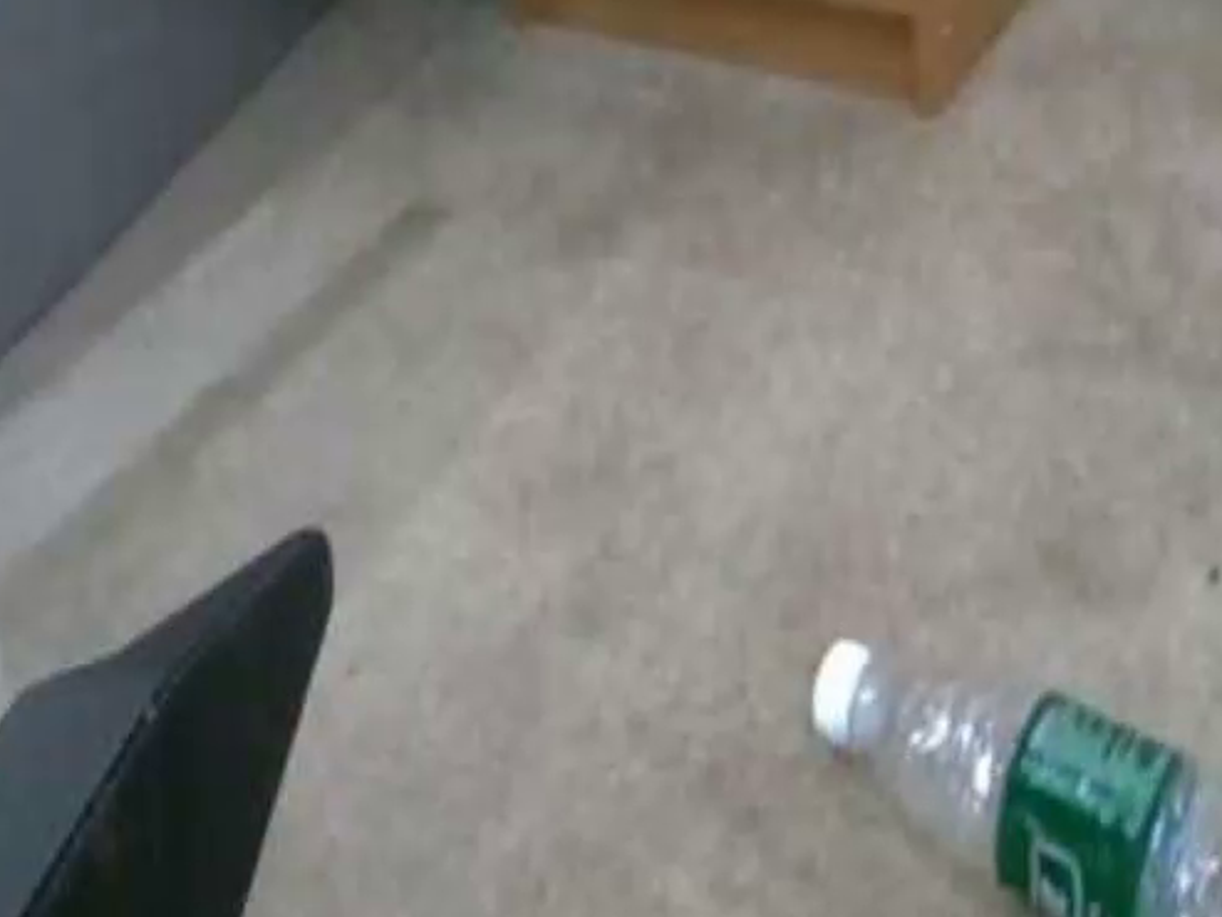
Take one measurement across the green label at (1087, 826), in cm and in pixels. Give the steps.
Physical span ≈ 5.1 cm
Endpoints: (1003, 806), (1150, 841)
Span in the image = sqrt((1150 - 1003)^2 + (841 - 806)^2) = 151 px
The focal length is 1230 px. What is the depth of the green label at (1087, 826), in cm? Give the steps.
Distance = focal length * physical span / span in the image = 1230 * 5.1 / 151 = 41.5 cm
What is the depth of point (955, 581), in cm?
57.6
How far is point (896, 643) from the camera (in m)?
0.558
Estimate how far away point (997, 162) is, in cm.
79.5
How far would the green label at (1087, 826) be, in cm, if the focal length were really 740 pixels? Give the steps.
Distance = focal length * physical span / span in the image = 740 * 5.1 / 151 = 25.0 cm
